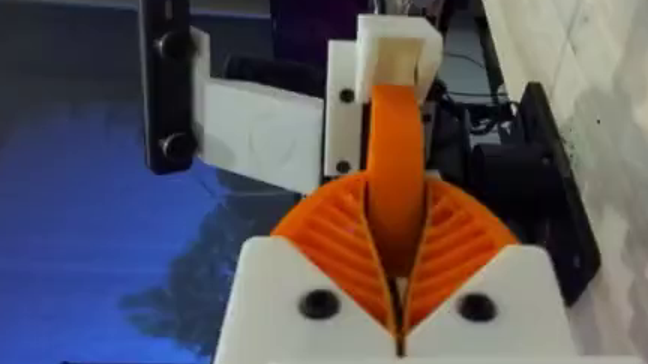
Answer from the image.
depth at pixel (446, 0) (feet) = 5
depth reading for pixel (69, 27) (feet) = 9
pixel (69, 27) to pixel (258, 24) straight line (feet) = 3
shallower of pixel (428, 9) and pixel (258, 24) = pixel (428, 9)
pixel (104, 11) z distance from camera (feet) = 9
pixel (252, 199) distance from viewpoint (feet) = 8
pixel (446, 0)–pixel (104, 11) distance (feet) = 7
